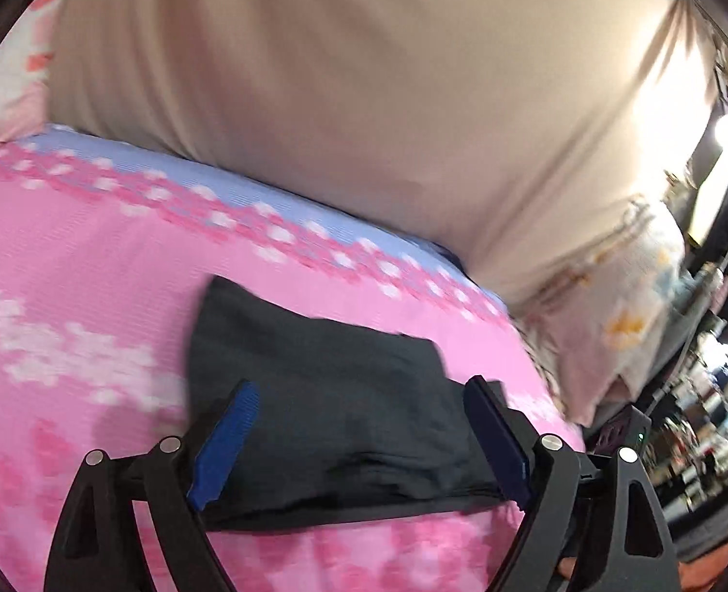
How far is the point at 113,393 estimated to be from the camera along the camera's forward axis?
149 millimetres

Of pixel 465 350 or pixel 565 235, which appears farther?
pixel 565 235

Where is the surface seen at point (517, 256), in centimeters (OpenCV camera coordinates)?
(36.1, -9.4, 63.4)

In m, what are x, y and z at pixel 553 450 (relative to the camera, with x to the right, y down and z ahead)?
(0.052, 0.042, 0.061)

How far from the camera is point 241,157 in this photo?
1.426 ft

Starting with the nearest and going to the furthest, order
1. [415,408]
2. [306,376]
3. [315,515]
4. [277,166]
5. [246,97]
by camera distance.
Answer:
1. [315,515]
2. [306,376]
3. [415,408]
4. [246,97]
5. [277,166]

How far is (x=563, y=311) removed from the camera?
2.082 feet

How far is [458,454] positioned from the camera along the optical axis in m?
0.241

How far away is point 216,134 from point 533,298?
2.722 feet

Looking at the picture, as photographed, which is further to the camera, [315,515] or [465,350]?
[465,350]

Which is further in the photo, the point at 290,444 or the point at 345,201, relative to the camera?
the point at 345,201

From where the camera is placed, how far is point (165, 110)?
13.30 inches

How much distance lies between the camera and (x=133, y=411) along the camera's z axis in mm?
151

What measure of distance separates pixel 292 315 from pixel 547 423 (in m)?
0.497

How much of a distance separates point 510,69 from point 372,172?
0.964 ft

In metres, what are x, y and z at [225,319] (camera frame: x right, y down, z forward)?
(-0.111, 0.018, 0.221)

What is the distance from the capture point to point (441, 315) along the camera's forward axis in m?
0.501

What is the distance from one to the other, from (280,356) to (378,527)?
164 mm

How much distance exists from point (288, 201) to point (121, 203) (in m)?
0.282

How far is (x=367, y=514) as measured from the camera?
17.2cm

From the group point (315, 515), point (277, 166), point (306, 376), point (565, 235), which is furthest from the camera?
point (565, 235)

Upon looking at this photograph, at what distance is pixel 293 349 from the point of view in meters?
0.237

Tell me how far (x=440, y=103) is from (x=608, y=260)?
55.6cm
